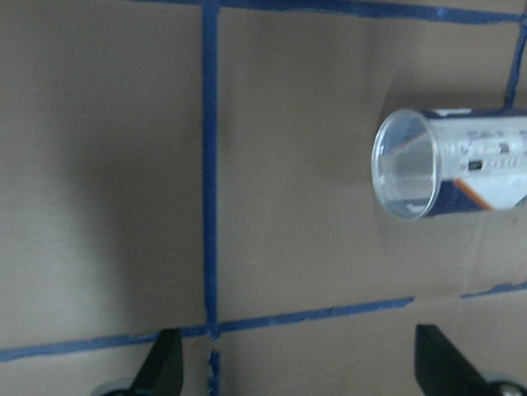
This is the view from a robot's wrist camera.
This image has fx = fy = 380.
how far from the tennis ball bucket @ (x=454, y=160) are the gripper tips right now
Options: 156 millimeters | 315 millimeters
-> 156 millimeters
